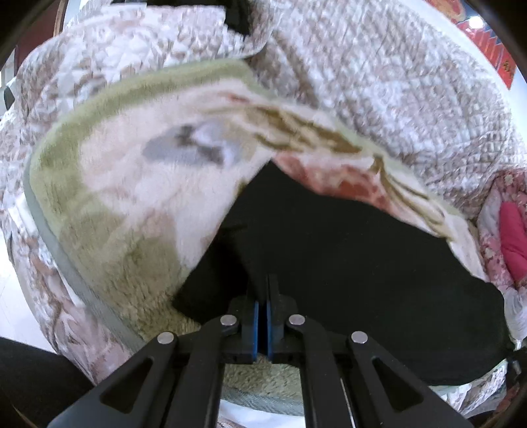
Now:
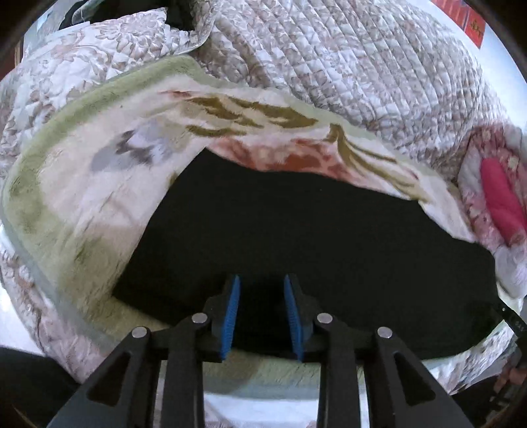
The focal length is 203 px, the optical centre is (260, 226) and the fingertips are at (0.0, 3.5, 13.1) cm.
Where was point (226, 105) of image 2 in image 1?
[286, 119]
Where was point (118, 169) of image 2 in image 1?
[184, 163]
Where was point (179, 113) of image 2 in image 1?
[242, 118]
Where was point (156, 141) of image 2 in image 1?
[223, 142]
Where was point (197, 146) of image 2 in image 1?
[263, 157]
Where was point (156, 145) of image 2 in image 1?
[225, 147]
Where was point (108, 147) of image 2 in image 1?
[163, 138]
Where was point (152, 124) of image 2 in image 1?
[217, 124]
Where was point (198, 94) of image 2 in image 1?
[256, 103]
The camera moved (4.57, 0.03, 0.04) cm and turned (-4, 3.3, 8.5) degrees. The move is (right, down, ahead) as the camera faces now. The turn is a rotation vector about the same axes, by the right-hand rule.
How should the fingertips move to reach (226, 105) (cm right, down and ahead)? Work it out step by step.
In image 1: (286, 119)
Lens distortion: too large to triangulate
Depth by eye ≈ 24.6 cm
Right of the camera ≈ -4.8 cm
Down from the camera ≈ -17.0 cm
From the fingertips = (right, down, depth) - fingertips = (-4.8, -17.0, 24.6) - (0.0, 3.5, 13.1) = (-4.8, -20.5, 11.5) cm
Between the fingers? no
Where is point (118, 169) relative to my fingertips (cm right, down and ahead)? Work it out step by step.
In image 1: (184, 163)
Lens distortion: too large to triangulate
Depth by eye ≈ 13.6 cm
Right of the camera ≈ -12.0 cm
Down from the camera ≈ -4.8 cm
From the fingertips = (right, down, depth) - fingertips = (-12.0, -4.8, 13.6) - (0.0, 3.5, 13.1) = (-12.0, -8.3, 0.5) cm
Between the fingers? no
